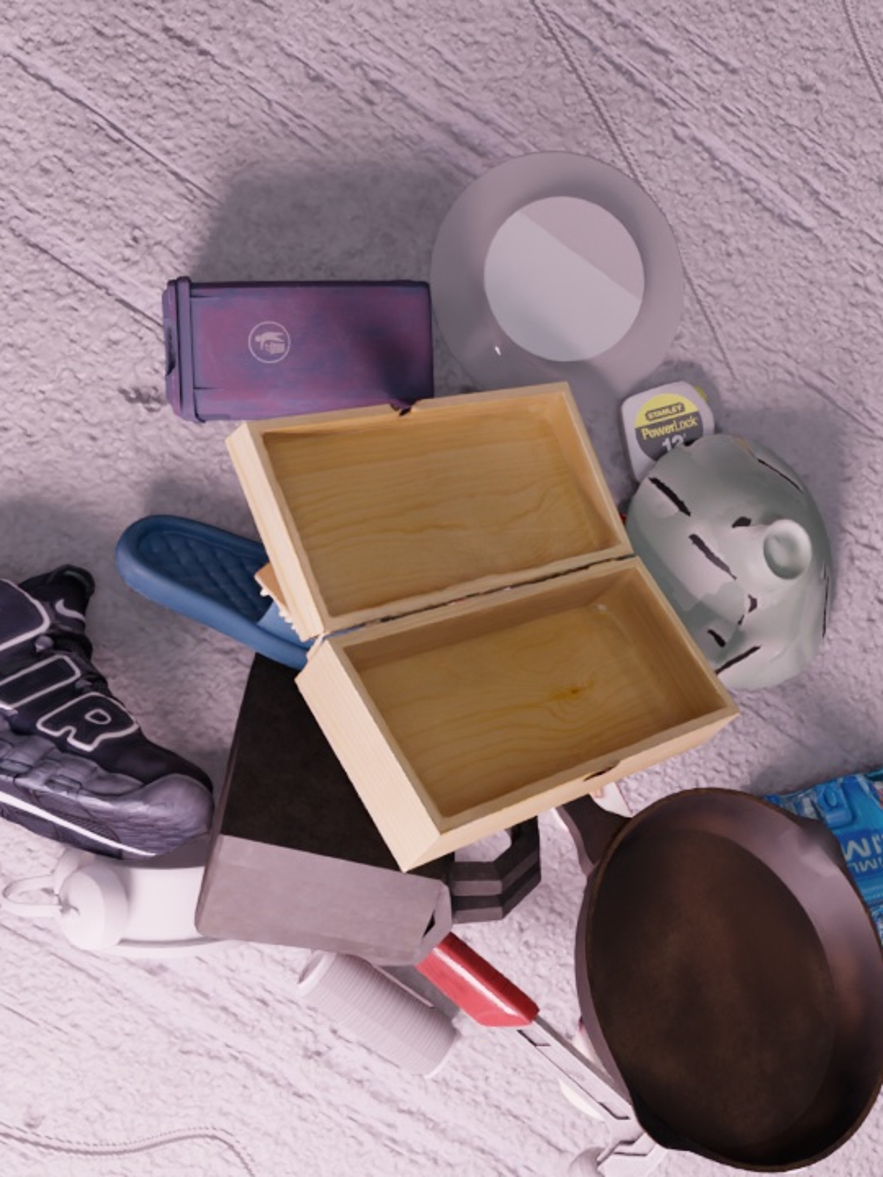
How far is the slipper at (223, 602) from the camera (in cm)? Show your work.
Opposite edges: (116, 545), (310, 642)
Physical size across the view ≈ 13.4 cm
Size in the image = √((310 − 116)² + (642 − 545)²) = 217 px
Focal length ≈ 1500 px
Distance = focal length × physical size ÷ size in the image = 1500 × 13.4 ÷ 217 = 92.6 cm
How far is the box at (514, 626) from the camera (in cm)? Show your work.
Opposite edges: (372, 406), (570, 801)
Physical size across the view ≈ 25.7 cm
Size in the image = √((570 − 372)² + (801 − 406)²) = 442 px
Distance = focal length × physical size ÷ size in the image = 1500 × 25.7 ÷ 442 = 87.2 cm
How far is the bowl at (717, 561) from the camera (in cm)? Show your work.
Opposite edges: (667, 450), (808, 665)
Physical size across the view ≈ 16.9 cm
Size in the image = √((808 − 667)² + (665 − 450)²) = 257 px
Distance = focal length × physical size ÷ size in the image = 1500 × 16.9 ÷ 257 = 98.6 cm
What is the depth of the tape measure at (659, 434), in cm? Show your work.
Opposite edges: (626, 452), (706, 400)
Physical size across the view ≈ 6.4 cm
Size in the image = √((706 − 626)² + (452 − 400)²) = 95 px
Distance = focal length × physical size ÷ size in the image = 1500 × 6.4 ÷ 95 = 101.1 cm
